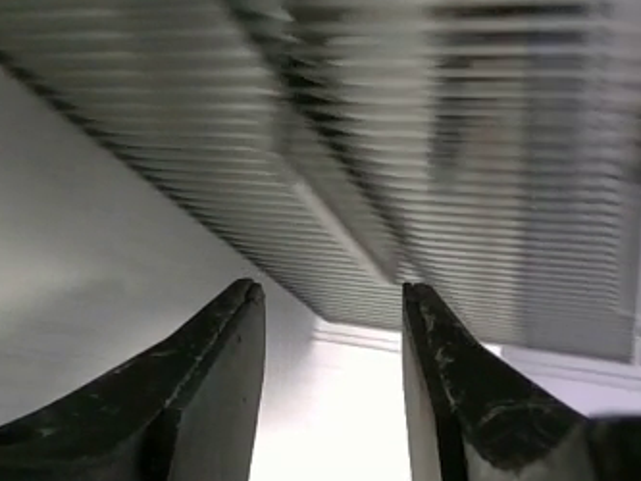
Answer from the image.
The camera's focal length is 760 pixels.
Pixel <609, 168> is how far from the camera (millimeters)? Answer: 108
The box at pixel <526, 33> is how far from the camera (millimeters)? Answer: 85
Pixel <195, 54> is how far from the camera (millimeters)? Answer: 109
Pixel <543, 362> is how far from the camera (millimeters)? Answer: 235
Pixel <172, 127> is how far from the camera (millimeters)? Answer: 137
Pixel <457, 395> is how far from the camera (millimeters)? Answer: 88
